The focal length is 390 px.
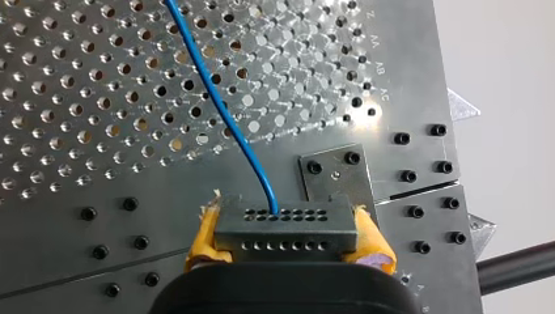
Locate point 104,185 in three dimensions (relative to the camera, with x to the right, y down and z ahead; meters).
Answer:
(-0.128, 0.013, 0.290)

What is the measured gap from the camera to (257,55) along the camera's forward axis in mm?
288

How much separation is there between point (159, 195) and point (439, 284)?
0.237 metres

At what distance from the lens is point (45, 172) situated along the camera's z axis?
0.284 meters

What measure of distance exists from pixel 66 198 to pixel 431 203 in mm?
279

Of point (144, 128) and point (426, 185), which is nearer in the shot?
point (144, 128)

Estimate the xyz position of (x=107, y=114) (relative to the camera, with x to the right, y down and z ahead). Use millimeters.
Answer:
(-123, -38, 283)

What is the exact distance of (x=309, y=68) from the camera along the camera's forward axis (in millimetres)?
295

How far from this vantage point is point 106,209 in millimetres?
292

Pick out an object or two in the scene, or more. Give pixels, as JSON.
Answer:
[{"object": "dark grey connector block", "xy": [286, 223]}, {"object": "blue cable", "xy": [225, 114]}]

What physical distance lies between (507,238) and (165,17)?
0.359 m

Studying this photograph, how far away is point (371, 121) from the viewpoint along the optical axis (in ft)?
0.999

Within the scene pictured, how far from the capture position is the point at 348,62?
29.6cm

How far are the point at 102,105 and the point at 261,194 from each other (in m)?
0.132

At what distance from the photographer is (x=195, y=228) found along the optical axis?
30.1cm

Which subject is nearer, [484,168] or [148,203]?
[148,203]

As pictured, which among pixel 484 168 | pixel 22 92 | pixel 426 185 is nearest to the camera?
pixel 22 92

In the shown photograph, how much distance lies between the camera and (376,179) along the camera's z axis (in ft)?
1.020
